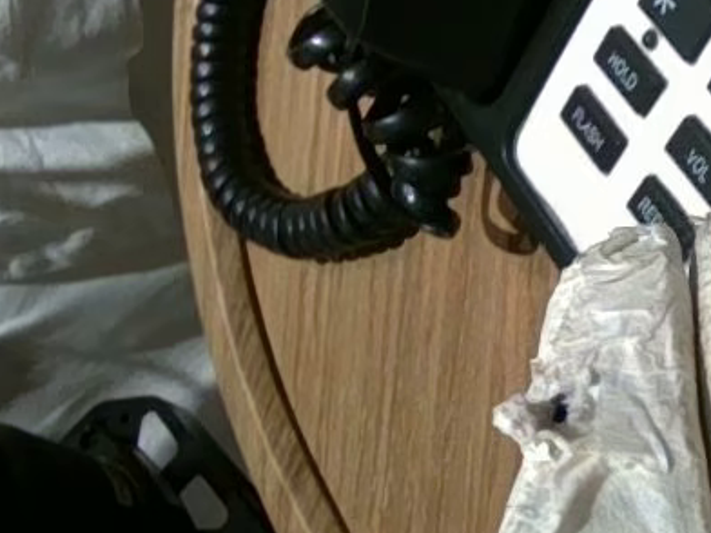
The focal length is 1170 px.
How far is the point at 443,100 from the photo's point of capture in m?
0.231

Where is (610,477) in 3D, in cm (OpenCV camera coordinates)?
(1.9, 1.6, 8.5)

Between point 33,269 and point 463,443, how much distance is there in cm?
35.9

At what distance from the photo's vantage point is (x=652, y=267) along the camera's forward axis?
0.106m

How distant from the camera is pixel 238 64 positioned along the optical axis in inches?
12.96

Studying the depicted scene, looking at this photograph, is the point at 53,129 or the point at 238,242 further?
the point at 53,129

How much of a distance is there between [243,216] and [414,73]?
85mm

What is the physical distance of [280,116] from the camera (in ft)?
1.054

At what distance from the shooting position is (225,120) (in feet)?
1.069

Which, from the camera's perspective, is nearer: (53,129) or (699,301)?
(699,301)

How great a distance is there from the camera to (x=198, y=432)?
0.579 m

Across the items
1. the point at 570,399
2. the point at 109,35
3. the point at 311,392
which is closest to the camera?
the point at 570,399

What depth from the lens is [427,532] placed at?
0.865ft

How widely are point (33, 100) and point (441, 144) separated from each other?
333mm

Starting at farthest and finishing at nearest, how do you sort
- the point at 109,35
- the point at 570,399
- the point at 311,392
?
the point at 109,35 > the point at 311,392 > the point at 570,399

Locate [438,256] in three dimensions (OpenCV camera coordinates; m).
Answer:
(0.019, -0.002, 0.268)

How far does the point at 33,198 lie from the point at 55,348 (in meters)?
0.088

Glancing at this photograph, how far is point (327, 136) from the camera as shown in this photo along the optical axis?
305 mm

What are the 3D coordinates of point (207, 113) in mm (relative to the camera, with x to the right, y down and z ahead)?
(-38, -41, 329)

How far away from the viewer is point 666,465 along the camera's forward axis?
85mm

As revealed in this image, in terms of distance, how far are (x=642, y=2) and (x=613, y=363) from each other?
0.104 meters
